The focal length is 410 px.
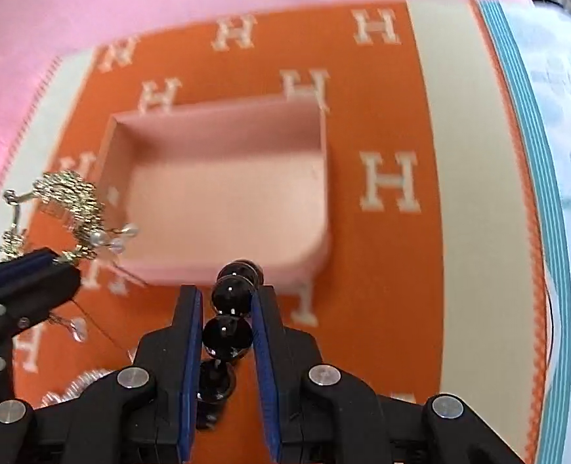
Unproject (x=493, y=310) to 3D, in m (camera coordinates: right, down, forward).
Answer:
(0.144, 0.055, 0.246)

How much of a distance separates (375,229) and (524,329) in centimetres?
13.2

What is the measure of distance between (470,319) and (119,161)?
297mm

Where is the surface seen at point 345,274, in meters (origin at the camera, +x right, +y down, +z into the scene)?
(0.042, 0.029, 0.276)

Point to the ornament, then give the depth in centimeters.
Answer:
(75, 203), 17.0 centimeters

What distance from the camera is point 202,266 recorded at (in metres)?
0.256

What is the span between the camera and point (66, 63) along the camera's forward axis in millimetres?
444

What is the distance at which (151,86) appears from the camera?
0.386m

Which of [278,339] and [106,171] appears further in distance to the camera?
[106,171]

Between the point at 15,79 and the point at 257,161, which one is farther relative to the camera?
the point at 15,79

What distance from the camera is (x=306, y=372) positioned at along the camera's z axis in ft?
0.274

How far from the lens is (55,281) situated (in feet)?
0.473

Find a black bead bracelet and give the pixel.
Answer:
[231,328]

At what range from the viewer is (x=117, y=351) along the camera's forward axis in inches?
11.08

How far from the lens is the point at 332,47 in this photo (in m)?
0.358

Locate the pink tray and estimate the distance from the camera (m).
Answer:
(154, 262), 0.257 m

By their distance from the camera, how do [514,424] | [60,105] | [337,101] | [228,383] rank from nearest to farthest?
[228,383]
[514,424]
[337,101]
[60,105]

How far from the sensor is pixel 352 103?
0.329m

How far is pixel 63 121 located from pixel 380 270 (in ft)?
1.218

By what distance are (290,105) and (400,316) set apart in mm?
170
